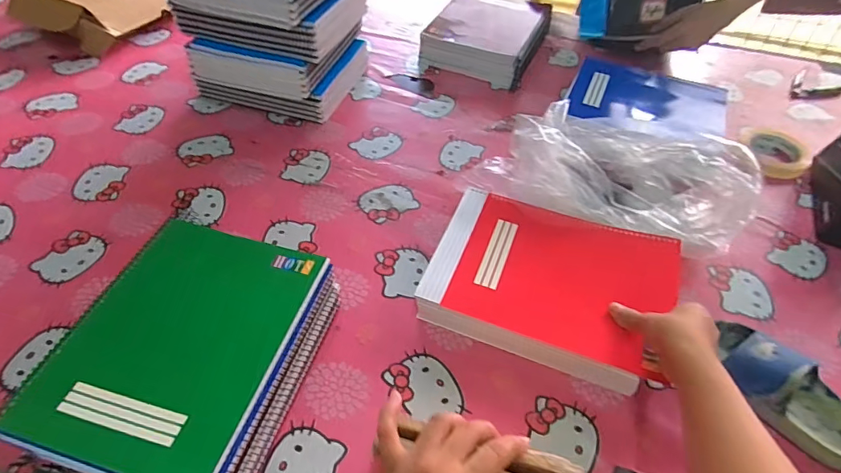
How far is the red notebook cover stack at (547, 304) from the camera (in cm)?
56.7
